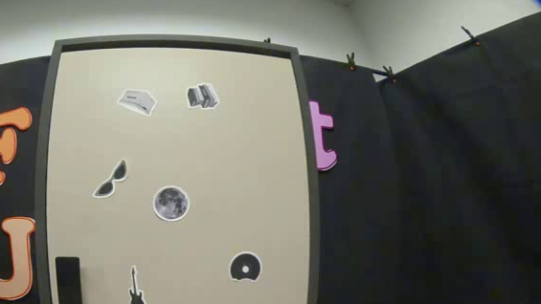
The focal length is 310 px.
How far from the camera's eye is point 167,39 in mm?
427

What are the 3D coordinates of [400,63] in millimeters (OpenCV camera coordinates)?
(578, -461, 1220)

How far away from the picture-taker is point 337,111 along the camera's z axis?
50.22 inches

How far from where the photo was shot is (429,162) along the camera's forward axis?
1007 millimetres

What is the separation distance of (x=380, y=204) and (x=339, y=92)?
1.781 feet

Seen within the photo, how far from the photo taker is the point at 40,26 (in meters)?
1.036

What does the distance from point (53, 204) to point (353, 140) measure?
1120mm

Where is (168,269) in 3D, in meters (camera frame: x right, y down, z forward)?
(-0.119, 0.158, 0.332)

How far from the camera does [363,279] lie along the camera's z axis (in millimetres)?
1078

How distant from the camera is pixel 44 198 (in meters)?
0.303

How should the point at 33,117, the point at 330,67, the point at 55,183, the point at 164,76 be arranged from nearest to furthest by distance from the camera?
the point at 55,183 < the point at 164,76 < the point at 33,117 < the point at 330,67

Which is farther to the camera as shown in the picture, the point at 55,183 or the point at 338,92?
the point at 338,92

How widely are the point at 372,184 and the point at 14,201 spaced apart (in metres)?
1.282

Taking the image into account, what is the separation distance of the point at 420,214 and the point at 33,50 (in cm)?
163.5

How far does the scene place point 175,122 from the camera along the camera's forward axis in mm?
394

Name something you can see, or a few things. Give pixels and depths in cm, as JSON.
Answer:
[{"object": "shoe cabinet", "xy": [174, 256], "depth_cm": 34.0}]

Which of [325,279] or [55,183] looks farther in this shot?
[325,279]

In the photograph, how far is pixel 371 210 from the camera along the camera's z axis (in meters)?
1.157
